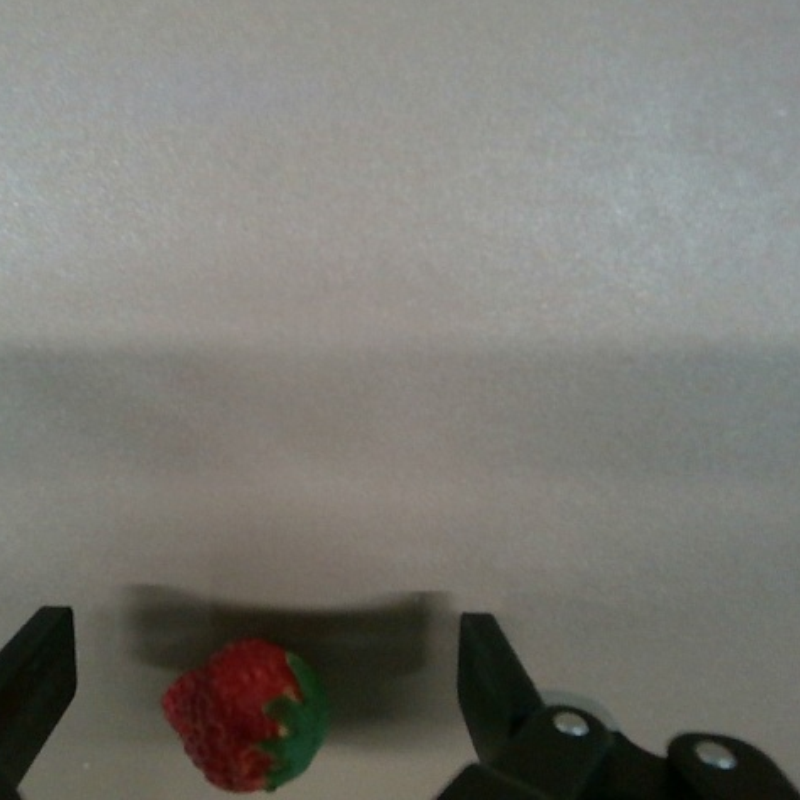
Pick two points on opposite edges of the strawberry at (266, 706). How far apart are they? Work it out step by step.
Actual span ≈ 3.3 cm
Edges: (191, 760), (313, 674)
Apparent span = sqrt((313 - 191)^2 + (760 - 674)^2) = 149 px
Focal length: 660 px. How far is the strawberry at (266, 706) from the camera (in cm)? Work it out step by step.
Depth = focal length * actual span / apparent span = 660 * 3.3 / 149 = 14.6 cm
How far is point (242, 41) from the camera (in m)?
0.140
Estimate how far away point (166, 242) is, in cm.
14.7
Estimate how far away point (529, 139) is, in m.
0.140
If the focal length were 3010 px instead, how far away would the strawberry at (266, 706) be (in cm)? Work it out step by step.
Depth = focal length * actual span / apparent span = 3010 * 3.3 / 149 = 66.7 cm
